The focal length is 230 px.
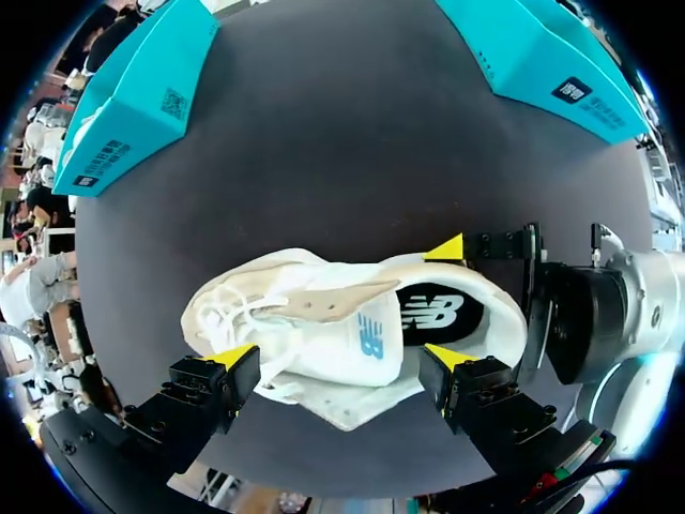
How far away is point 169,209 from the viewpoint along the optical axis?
0.23 meters

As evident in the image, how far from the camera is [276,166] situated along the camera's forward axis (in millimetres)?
212

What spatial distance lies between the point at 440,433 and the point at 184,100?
1.891ft

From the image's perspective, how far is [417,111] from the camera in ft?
0.62

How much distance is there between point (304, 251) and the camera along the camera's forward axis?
0.21 meters

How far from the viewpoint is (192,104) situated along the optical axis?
8.54 inches

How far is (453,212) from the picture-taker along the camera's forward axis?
7.73 inches

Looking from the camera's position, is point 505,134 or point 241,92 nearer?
point 505,134

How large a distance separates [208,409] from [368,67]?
31.7cm

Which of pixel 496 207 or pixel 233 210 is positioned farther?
pixel 233 210

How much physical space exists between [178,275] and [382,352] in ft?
0.87

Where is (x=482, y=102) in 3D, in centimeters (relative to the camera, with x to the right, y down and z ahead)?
(16.8, -18.9, 17.8)

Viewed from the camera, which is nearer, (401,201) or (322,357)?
(322,357)

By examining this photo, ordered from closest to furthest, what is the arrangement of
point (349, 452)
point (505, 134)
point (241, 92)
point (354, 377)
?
point (354, 377) < point (505, 134) < point (241, 92) < point (349, 452)

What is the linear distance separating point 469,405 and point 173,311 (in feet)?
1.09

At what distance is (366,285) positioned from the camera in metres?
0.12

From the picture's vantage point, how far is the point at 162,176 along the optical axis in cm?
23.1

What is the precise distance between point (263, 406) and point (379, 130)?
351 millimetres

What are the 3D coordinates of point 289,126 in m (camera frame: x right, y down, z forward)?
(-0.055, -0.144, 0.207)

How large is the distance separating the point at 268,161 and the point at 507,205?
0.26m

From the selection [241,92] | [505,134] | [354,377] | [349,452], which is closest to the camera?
[354,377]

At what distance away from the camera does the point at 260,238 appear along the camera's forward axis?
22.0 cm

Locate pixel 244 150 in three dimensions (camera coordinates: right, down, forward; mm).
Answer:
(-107, -124, 215)
